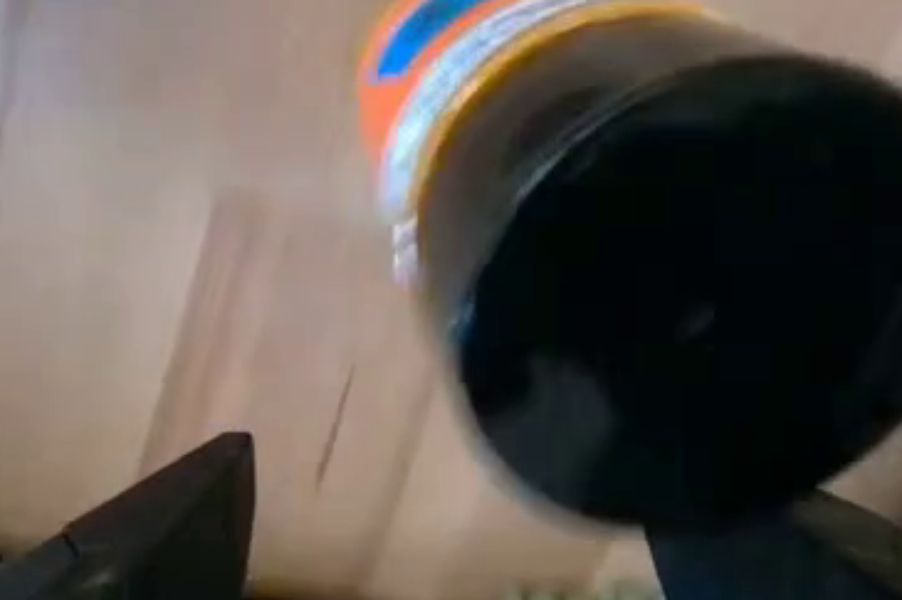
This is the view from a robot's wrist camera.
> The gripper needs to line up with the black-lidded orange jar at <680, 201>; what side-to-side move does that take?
right by 1.5 cm
